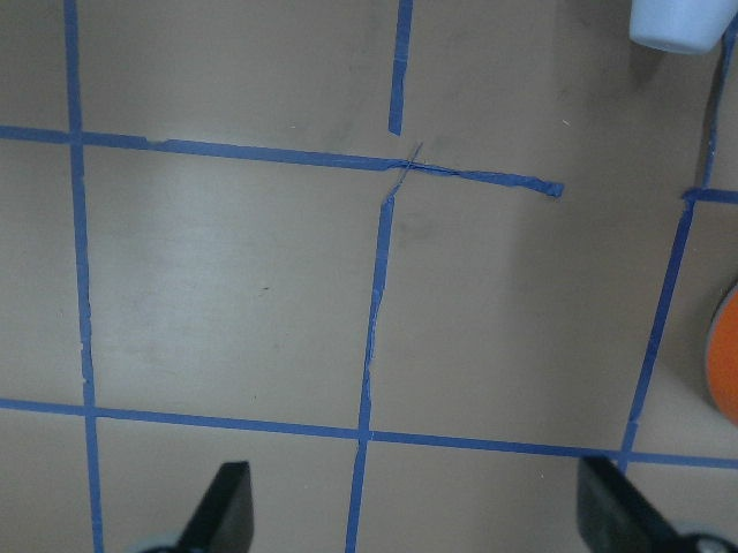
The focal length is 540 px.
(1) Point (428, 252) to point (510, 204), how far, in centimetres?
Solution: 7.5 centimetres
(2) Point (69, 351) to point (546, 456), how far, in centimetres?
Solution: 42.9 centimetres
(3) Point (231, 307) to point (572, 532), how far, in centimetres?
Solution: 38.0 centimetres
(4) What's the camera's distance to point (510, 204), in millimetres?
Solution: 424 millimetres
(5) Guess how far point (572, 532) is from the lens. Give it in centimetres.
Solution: 50.4 centimetres
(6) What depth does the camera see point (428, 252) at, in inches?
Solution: 17.1 inches
